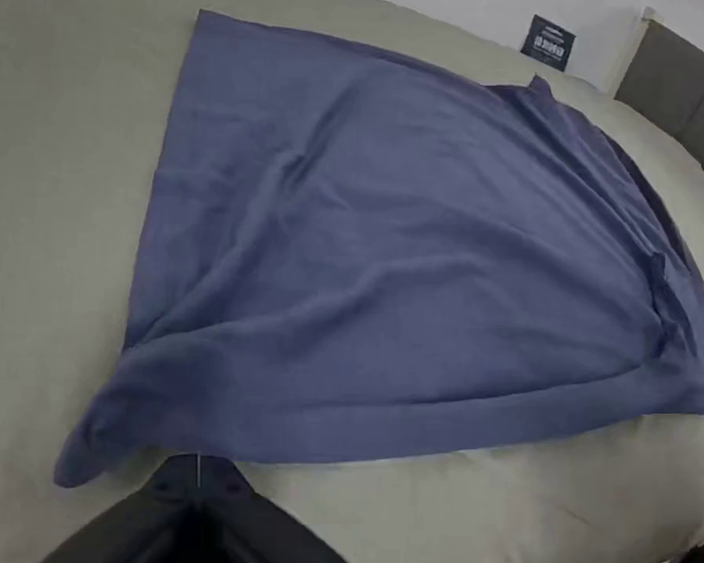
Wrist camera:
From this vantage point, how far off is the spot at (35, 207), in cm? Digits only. 19.5
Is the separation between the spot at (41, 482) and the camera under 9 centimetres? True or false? False.
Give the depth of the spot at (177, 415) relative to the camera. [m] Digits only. 0.164
